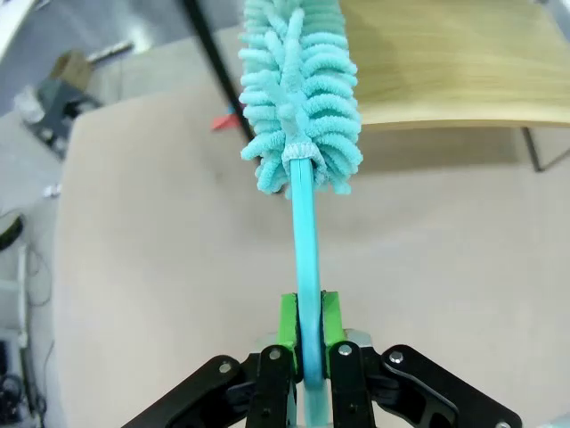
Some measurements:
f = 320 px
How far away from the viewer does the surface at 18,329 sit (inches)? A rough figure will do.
About 51in
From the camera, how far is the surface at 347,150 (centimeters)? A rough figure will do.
About 14cm
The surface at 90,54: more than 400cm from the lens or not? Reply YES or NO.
NO
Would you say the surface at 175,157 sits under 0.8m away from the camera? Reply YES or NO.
YES
